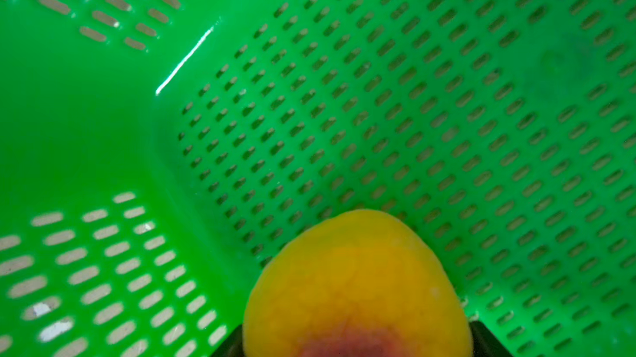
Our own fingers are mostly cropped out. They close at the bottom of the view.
[request] Which direction and how far sideways to align the fingertips with the basket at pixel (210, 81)? No need to be exact. Answer in a sentence.
[reply] Lining my fingers up with the basket takes a sideways move of 66mm to the left.
[request] Determine the axial distance between the fingertips and the basket. No need to be exact. Answer in a sentence.
[reply] Looking down the gripper's axis, the fingertips are behind the basket by 68mm.
[request] Am I supposed to move up or down in my camera frame to point at the basket? Answer in a sentence.
[reply] In the camera picture, the vertical way to aim at the basket is up.
